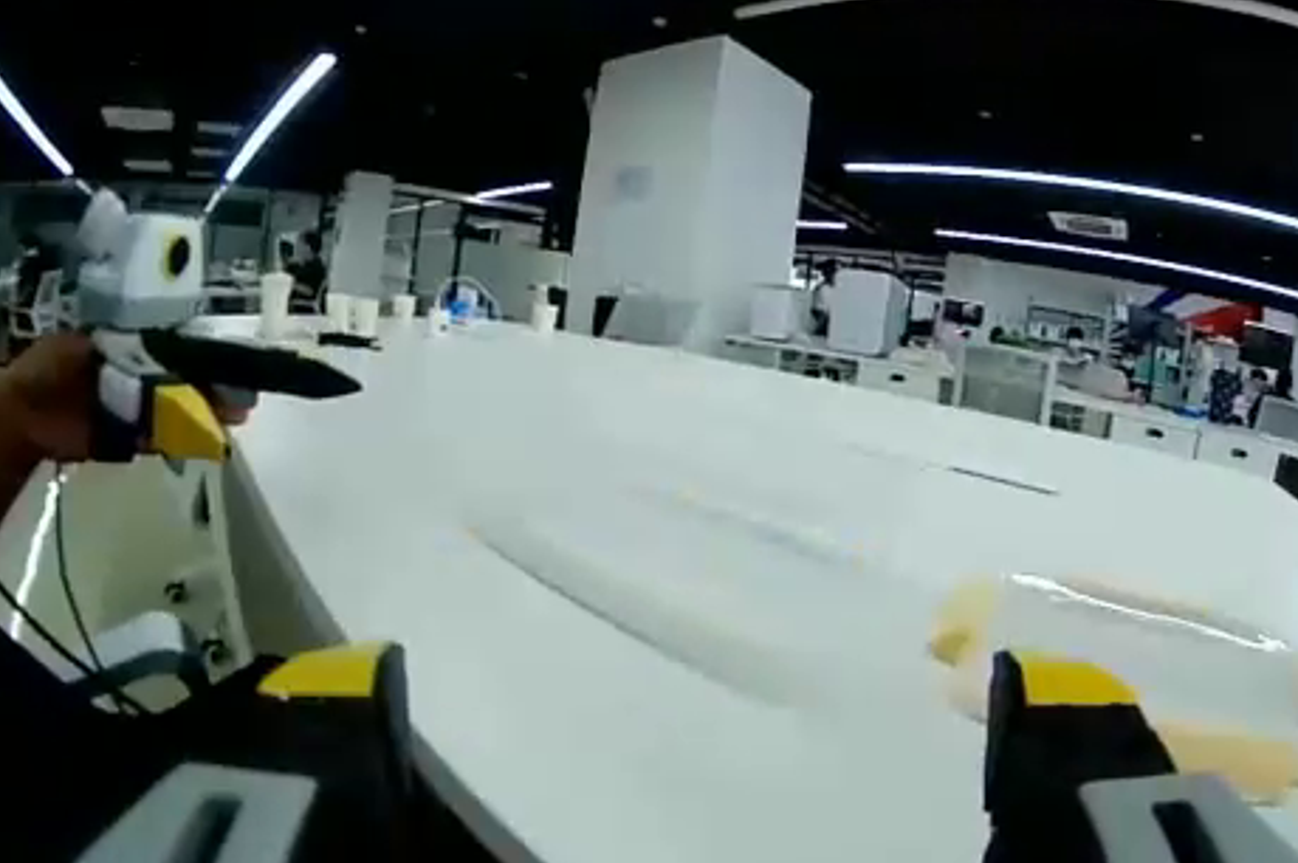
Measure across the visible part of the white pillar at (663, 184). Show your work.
True size ≈ 143.0 cm
Opposite edges: (584, 174), (797, 203)
Size in pixels = sqrt((797 - 584)^2 + (203 - 174)^2) = 215 px
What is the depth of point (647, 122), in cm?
344.9
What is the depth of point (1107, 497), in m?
0.524
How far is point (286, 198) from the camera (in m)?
5.043
